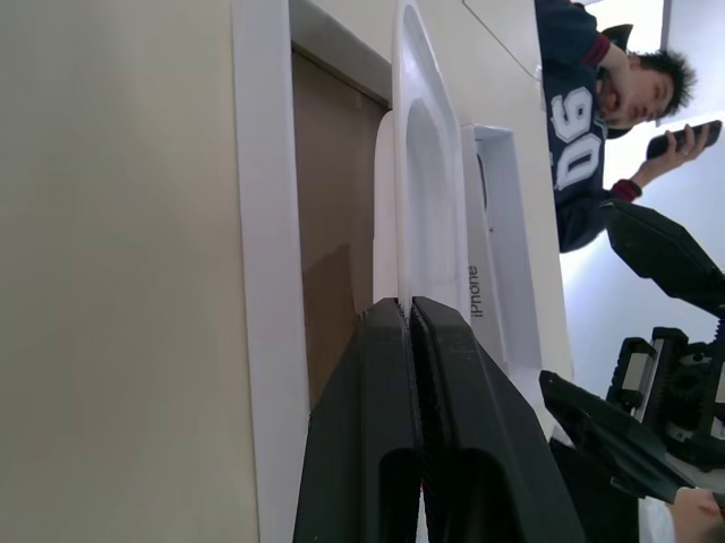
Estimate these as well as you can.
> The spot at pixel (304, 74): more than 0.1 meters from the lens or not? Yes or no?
Yes
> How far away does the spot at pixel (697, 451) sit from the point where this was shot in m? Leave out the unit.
0.173
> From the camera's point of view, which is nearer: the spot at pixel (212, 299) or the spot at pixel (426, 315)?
spot at pixel (426, 315)
